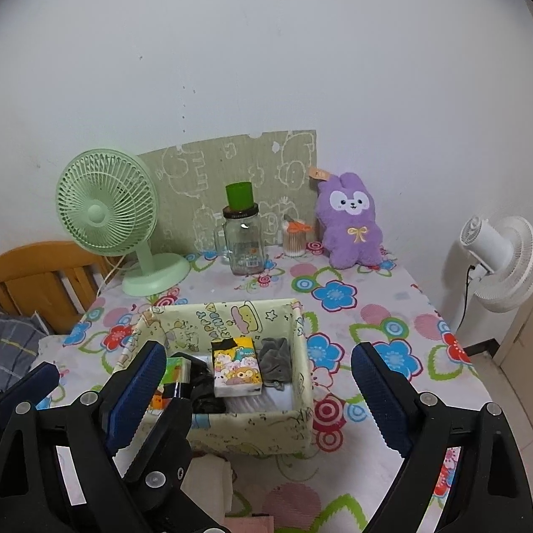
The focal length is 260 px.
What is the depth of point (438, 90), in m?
0.418
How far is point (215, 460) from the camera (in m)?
0.203
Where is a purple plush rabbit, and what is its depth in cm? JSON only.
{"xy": [345, 206], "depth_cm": 50.6}
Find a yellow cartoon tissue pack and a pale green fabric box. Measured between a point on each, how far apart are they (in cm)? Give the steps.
Yellow cartoon tissue pack: pixel (237, 376), depth ≈ 25.5 cm
Pale green fabric box: pixel (188, 329), depth ≈ 32.0 cm
Difference across the image ≈ 7.7 cm
Depth difference = 32.0 - 25.5 = 6.5 cm
Total distance = √(difference across the image² + depth difference²) = √(7.7² + 6.5²) = 10.1 cm
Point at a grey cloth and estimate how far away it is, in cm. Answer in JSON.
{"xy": [275, 361], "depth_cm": 26.6}
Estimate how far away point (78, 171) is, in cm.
34.1
